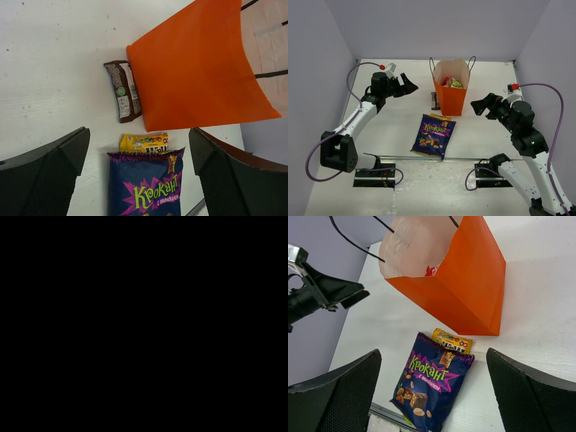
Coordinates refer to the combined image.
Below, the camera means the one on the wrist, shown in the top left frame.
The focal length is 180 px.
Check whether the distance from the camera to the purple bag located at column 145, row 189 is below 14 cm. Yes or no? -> No
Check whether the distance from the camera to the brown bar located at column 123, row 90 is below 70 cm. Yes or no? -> Yes
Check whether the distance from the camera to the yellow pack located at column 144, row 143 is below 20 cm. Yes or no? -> No
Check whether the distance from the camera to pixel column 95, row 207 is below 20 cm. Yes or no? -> No
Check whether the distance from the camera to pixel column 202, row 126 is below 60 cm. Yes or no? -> Yes
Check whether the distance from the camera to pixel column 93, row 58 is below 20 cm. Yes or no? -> No
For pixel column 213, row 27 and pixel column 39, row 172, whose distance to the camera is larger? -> Probably pixel column 213, row 27.
